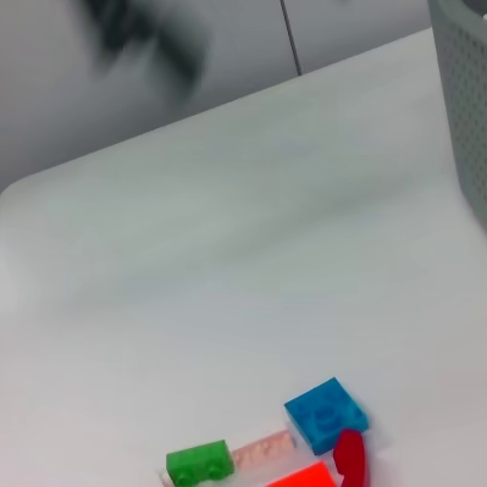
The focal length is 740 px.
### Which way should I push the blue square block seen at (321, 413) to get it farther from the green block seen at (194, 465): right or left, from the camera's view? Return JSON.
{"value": "right"}

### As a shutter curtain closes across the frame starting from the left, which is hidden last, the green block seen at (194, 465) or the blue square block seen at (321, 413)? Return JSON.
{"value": "the blue square block"}

